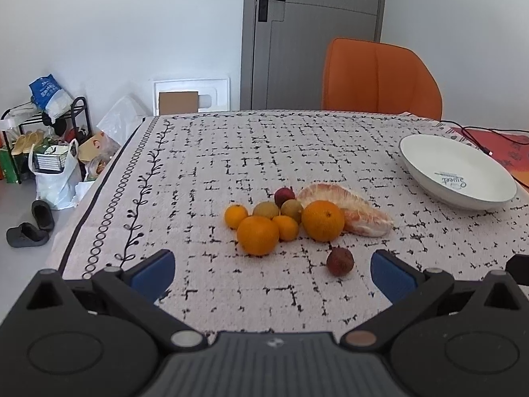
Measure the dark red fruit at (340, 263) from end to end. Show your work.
Physical span ≈ 2.6 cm
Endpoints: (340, 247), (340, 276)
Apparent span = 276 − 247 = 29 px
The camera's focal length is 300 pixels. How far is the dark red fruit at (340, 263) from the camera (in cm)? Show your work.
Depth = focal length × physical span ÷ apparent span = 300 × 2.6 ÷ 29 = 26.9 cm
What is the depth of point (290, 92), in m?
1.808
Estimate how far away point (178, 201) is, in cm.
32.4
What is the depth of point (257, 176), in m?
0.382
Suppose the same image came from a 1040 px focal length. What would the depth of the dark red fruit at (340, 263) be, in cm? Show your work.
Depth = focal length × physical span ÷ apparent span = 1040 × 2.6 ÷ 29 = 93.2 cm
